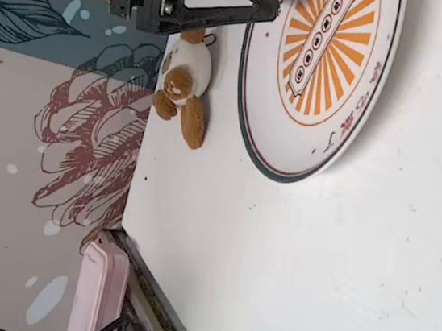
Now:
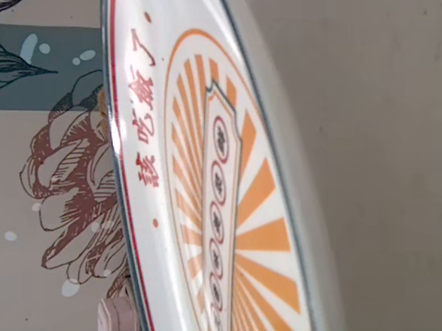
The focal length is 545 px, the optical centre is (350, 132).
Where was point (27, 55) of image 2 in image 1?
[69, 16]
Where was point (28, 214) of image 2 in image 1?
[32, 154]
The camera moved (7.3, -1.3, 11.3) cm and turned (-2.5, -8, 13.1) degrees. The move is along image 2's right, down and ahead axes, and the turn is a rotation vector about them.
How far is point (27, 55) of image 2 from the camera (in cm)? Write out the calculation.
Match in image 1: (69, 16)
Lens distortion: small, but non-square pixels can throw off triangulation
Depth by eye ≈ 57.4 cm
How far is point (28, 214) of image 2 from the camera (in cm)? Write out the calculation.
Match in image 1: (32, 154)
Lens distortion: small, but non-square pixels can throw off triangulation
Depth by eye ≈ 59.1 cm
